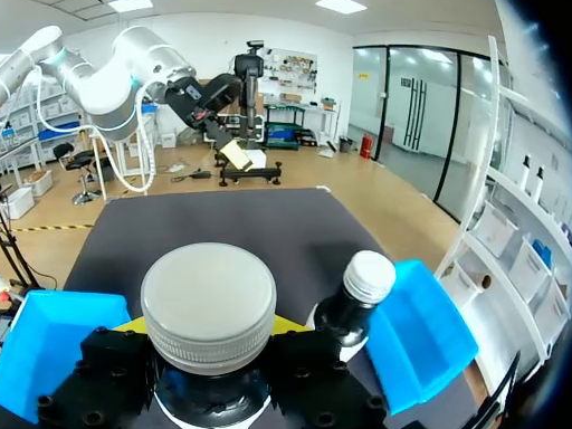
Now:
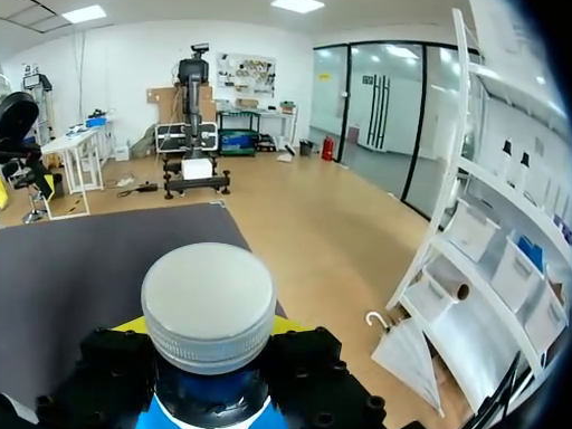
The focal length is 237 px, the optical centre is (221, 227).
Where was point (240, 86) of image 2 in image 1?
[284, 81]
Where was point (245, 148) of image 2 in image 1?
[288, 141]
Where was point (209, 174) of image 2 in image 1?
[262, 165]
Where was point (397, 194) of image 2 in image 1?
[429, 195]
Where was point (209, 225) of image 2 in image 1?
[327, 205]
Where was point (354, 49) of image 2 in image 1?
[392, 51]
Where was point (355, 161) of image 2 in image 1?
[391, 160]
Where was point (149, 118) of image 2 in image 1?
hidden
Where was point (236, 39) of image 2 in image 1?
[280, 35]
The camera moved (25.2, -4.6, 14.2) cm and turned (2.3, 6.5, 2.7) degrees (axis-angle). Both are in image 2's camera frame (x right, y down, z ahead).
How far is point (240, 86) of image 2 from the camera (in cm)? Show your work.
In image 1: (284, 81)
Lens distortion: too large to triangulate
Estimated depth ~ 360.6 cm
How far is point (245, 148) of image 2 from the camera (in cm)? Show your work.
In image 1: (288, 141)
Lens distortion: too large to triangulate
Estimated depth ~ 372.6 cm
